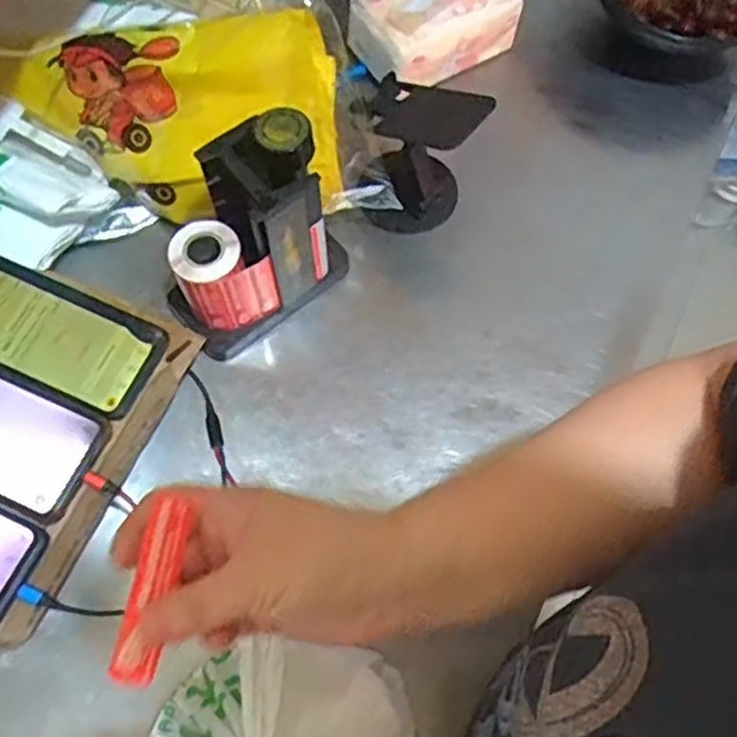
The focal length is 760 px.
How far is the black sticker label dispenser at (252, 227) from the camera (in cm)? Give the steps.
Edge pixels: (252, 118), (252, 345)
Physical size ≈ 17.8 cm
Apparent size = 345 - 118 = 227 px
Depth = focal length * physical size / apparent size = 760 * 17.8 / 227 = 59.6 cm
